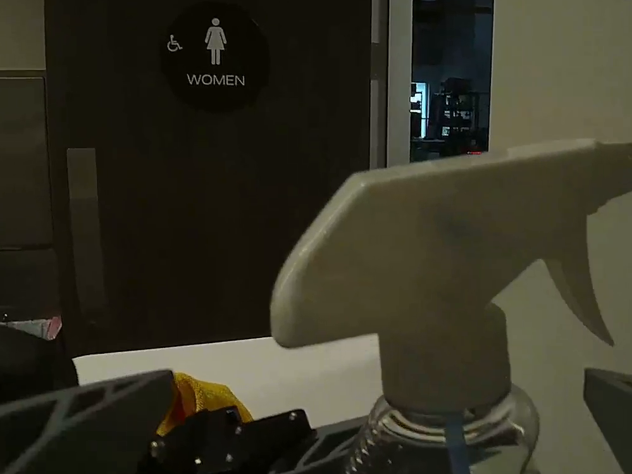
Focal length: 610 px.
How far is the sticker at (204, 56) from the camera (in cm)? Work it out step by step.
True size ≈ 30.2 cm
Opposite edges: (159, 56), (269, 56)
Size in the image = 269 - 159 = 110 px
Depth = focal length · true size / size in the image = 610 · 30.2 / 110 = 167.5 cm
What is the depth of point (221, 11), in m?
1.686
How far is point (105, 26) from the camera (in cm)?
160.3
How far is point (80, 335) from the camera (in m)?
1.750
